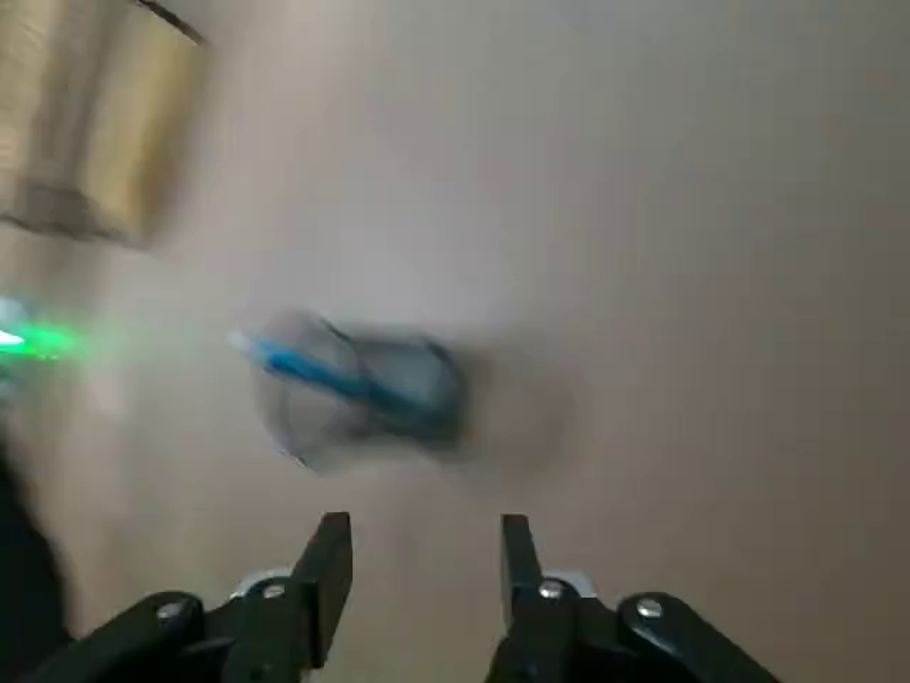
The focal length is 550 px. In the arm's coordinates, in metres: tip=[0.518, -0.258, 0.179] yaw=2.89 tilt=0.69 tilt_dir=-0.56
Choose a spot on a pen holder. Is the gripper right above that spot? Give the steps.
Pen holder: at (377, 392)
Spot straight below the gripper: (650, 463)
Gap right in the picture ≈ -0.172 m
Gap up in the picture ≈ 0.040 m
Picture right, in the arm's axes = (cos(yaw), sin(yaw)) = (cos(2.89), sin(2.89)) = (-0.969, 0.249)
Picture up, in the arm's axes = (-sin(yaw), cos(yaw)) = (-0.249, -0.969)
Move = gap right × picture right + gap up × picture up = -0.172 × (-0.969, 0.249) + 0.040 × (-0.249, -0.969) = (0.157, -0.082) m
Goal = tip + move = (0.518, -0.258) + (0.157, -0.082) = (0.675, -0.340) m
Distance to move = √(0.157² + (-0.082)²) = 0.177 m
Lined up (within 0.02 m)? 0.177 ≥ 0.02, so no
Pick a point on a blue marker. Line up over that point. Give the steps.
Blue marker: at (322, 374)
Spot straight below the gripper: (650, 463)
Gap right in the picture ≈ -0.190 m
Gap up in the picture ≈ 0.051 m
Picture right, in the arm's axes = (cos(yaw), sin(yaw)) = (cos(2.89), sin(2.89)) = (-0.969, 0.249)
Picture up, in the arm's axes = (-sin(yaw), cos(yaw)) = (-0.249, -0.969)
Move = gap right × picture right + gap up × picture up = -0.190 × (-0.969, 0.249) + 0.051 × (-0.249, -0.969) = (0.171, -0.097) m
Goal = tip + move = (0.518, -0.258) + (0.171, -0.097) = (0.689, -0.355) m
Distance to move = √(0.171² + (-0.097)²) = 0.197 m
Lined up already (within 0.02 m)? 0.197 ≥ 0.02, so no
